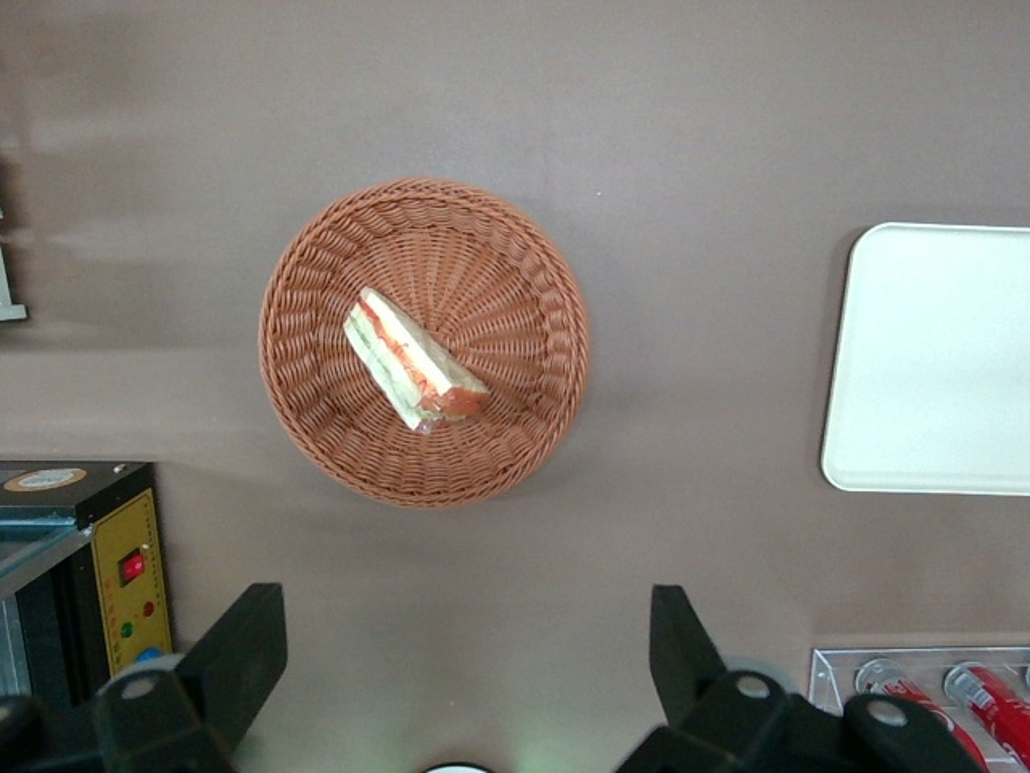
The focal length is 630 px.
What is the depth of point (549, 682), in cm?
69.0
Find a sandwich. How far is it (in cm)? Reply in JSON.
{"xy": [412, 361], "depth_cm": 51.0}
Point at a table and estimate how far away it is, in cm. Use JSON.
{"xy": [725, 131], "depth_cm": 56.8}
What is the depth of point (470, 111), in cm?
56.3
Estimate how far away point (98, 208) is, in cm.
57.8
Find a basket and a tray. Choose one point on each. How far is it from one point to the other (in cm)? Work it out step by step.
Basket: pixel (304, 388), depth ≈ 58.7 cm
Tray: pixel (935, 355), depth ≈ 61.1 cm
Offset across the image ≈ 61.3 cm
Depth offset = 61.1 − 58.7 = 2.4 cm
Straight-line distance = √(offset across the image² + depth offset²) = √(61.3² + 2.4²) = 61.3 cm
